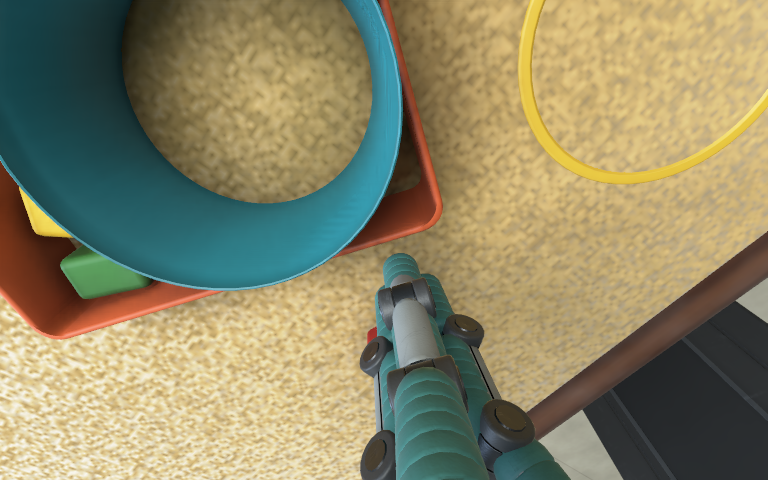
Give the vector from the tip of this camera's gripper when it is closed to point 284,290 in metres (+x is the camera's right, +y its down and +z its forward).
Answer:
(-0.064, 0.003, 0.040)

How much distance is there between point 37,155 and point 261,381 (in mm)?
167

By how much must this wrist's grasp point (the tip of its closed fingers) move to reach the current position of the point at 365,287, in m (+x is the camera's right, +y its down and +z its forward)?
(-0.021, 0.001, 0.041)

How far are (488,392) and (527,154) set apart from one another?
0.114m

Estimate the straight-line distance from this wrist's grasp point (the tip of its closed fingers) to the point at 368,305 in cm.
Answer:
5.2

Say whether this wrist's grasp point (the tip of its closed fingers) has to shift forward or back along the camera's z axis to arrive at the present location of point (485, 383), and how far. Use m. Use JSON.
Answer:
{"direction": "back", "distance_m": 0.050}

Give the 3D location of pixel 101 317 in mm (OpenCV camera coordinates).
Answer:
(-123, 34, 172)

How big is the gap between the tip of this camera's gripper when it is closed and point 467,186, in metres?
0.061

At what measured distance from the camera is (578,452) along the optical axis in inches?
62.06

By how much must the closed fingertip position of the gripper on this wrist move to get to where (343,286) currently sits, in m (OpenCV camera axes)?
(-0.032, 0.001, 0.040)

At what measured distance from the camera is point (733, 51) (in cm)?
16.9

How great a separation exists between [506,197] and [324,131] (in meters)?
0.093

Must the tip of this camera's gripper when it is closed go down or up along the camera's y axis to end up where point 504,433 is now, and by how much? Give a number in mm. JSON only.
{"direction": "down", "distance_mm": 26}

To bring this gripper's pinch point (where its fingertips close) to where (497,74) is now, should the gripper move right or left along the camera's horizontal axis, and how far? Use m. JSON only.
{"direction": "right", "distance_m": 0.038}

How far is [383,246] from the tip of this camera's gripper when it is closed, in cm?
3.8

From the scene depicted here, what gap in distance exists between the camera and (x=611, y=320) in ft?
0.765

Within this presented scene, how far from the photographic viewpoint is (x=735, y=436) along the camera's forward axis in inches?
17.62

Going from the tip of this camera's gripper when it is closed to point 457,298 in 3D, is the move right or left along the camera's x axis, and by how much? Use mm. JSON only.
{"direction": "right", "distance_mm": 30}

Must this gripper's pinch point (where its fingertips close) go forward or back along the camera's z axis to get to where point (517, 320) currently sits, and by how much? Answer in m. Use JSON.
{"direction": "forward", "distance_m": 0.056}

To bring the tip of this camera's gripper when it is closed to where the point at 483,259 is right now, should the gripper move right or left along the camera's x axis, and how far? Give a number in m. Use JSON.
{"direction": "right", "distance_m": 0.042}
